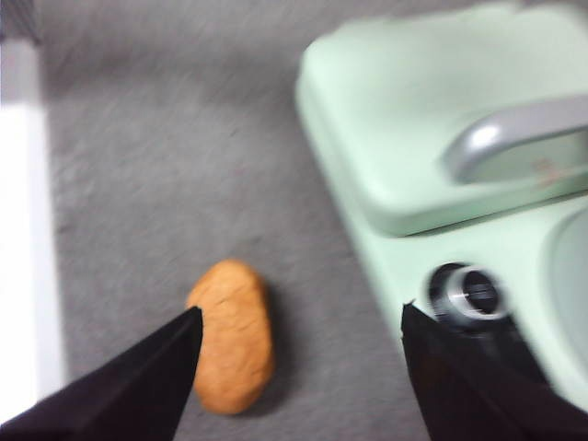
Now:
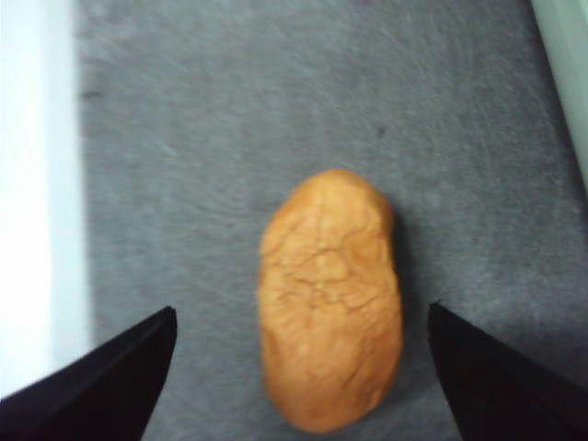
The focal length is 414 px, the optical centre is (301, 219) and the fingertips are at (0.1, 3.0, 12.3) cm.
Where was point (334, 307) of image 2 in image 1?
[231, 329]
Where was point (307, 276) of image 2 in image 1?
[214, 315]
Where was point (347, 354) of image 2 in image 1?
[240, 353]
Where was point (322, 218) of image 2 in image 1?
[221, 284]
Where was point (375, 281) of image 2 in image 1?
[252, 313]
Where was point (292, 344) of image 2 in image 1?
[208, 351]
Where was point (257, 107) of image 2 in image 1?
[178, 231]
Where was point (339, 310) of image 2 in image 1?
[233, 330]
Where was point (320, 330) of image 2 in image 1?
[224, 342]
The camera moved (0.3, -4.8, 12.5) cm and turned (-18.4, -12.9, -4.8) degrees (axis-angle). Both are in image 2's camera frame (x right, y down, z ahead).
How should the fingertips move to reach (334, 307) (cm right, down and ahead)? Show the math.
Same point in image 1: (231, 329)
Lens distortion: small
Without the rotation = (231, 329) rotated by (18.4, 12.9, 4.8) degrees = (323, 191)
Parallax in y = 191 - 307 = -116 px
Pixels from centre = 191 - 219 = -28 px
Depth = (focal length × move down - pixels from centre × move ahead) / parallax = (414 × (-4.8) - (-28) × 12.5) / (-116) = (-1987.2 - (-350)) / (-116) = -1637.2 / (-116) = 14.1 cm
Right of the camera = (x - centre x) × depth / focal length = (334 - 301) × 14.1 / 414 = 1.1 cm
Down from the camera = (y - centre y) × depth / focal length = (307 - 219) × 14.1 / 414 = 3.0 cm
Offset = (right, down, depth) - fingertips = (1.1, 3.0, 14.1) - (0.1, 3.0, 12.3) = (1.0, 0.0, 1.8) cm
Is that point where the fingertips would close? no
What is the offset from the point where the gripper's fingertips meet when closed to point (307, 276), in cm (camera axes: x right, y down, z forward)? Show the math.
Same point in image 1: (214, 315)
Lens distortion: small
Without the rotation = (214, 315) rotated by (18.4, 12.9, 4.8) degrees = (308, 176)
Parallax in y = 176 - 276 = -100 px
Pixels from centre = 176 - 219 = -43 px
Depth = (focal length × move down - pixels from centre × move ahead) / parallax = (414 × (-4.8) - (-43) × 12.5) / (-100) = (-1987.2 - (-537.5)) / (-100) = -1449.7 / (-100) = 14.5 cm
Right of the camera = (x - centre x) × depth / focal length = (307 - 301) × 14.5 / 414 = 0.2 cm
Down from the camera = (y - centre y) × depth / focal length = (276 - 219) × 14.5 / 414 = 2.0 cm
Offset = (right, down, depth) - fingertips = (0.2, 2.0, 14.5) - (0.1, 3.0, 12.3) = (0.1, -1.0, 2.2) cm
Is that point where the fingertips would close? no
